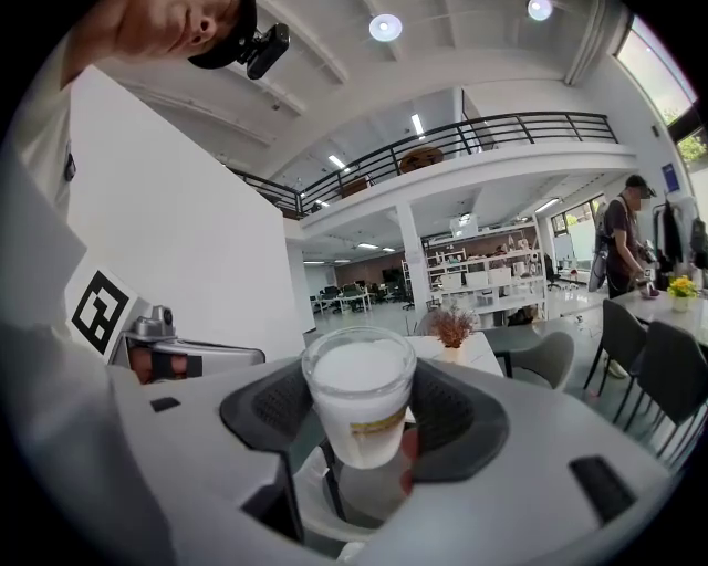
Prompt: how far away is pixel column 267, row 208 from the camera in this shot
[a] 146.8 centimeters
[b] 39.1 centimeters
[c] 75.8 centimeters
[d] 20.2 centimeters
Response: [a] 146.8 centimeters

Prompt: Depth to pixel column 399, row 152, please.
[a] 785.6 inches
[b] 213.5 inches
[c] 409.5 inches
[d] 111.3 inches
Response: [d] 111.3 inches

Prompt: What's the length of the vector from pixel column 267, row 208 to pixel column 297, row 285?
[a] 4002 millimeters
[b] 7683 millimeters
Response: [a] 4002 millimeters

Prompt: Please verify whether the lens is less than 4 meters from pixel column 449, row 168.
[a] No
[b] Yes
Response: [b] Yes

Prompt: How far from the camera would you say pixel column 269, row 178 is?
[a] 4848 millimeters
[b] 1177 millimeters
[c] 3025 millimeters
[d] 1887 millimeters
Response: [a] 4848 millimeters

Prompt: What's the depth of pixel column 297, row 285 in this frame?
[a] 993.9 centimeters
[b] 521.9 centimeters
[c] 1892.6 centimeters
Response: [b] 521.9 centimeters

